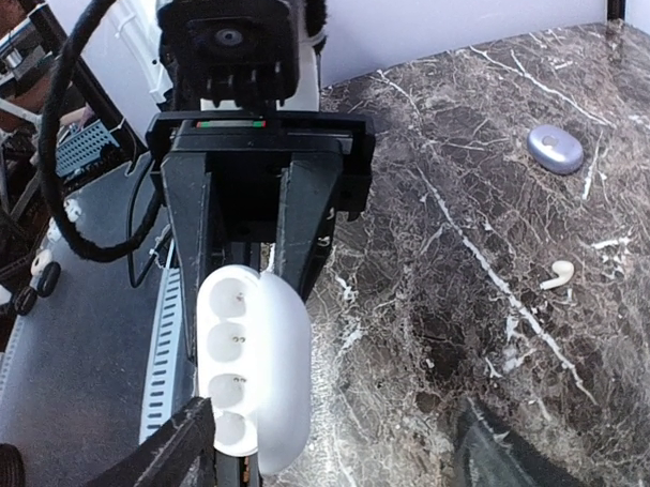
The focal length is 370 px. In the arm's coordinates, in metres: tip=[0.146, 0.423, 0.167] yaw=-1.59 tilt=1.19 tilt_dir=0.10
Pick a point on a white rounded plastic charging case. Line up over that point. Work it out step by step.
White rounded plastic charging case: pixel (253, 320)
Where the gripper would land: (404, 463)
Offset right in the picture ≈ -0.022 m
Offset up in the picture ≈ 0.028 m
Picture right, in the arm's axes = (cos(yaw), sin(yaw)) = (cos(-1.59), sin(-1.59)) = (-0.019, -1.000)
Picture up, in the arm's axes = (-sin(yaw), cos(yaw)) = (1.000, -0.019)
Move = offset right × picture right + offset up × picture up = -0.022 × (-0.019, -1.000) + 0.028 × (1.000, -0.019) = (0.028, 0.021) m
Goal = tip + move = (0.146, 0.423) + (0.028, 0.021) = (0.174, 0.444) m
Distance to move = √(0.028² + 0.021²) = 0.035 m
Already lined up (within 0.02 m)? 0.035 ≥ 0.02, so no
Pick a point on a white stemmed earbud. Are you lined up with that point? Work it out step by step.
White stemmed earbud: pixel (562, 269)
Where the gripper would land: (404, 463)
Offset right in the picture ≈ 0.141 m
Offset up in the picture ≈ 0.120 m
Picture right, in the arm's axes = (cos(yaw), sin(yaw)) = (cos(-1.59), sin(-1.59)) = (-0.019, -1.000)
Picture up, in the arm's axes = (-sin(yaw), cos(yaw)) = (1.000, -0.019)
Move = offset right × picture right + offset up × picture up = 0.141 × (-0.019, -1.000) + 0.120 × (1.000, -0.019) = (0.117, -0.143) m
Goal = tip + move = (0.146, 0.423) + (0.117, -0.143) = (0.263, 0.280) m
Distance to move = √(0.117² + (-0.143)²) = 0.185 m
Lined up (within 0.02 m)? 0.185 ≥ 0.02, so no
